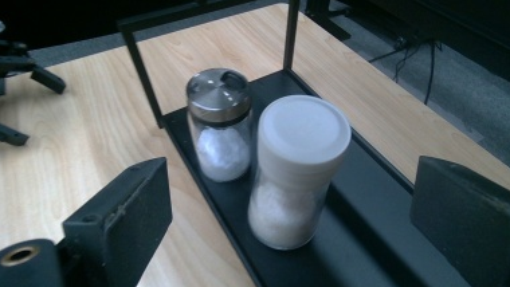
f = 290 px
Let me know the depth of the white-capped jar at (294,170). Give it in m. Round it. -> 0.17
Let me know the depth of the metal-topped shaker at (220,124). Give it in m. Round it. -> 0.24
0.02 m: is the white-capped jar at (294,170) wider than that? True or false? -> true
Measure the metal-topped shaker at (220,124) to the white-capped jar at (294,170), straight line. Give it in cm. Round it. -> 9
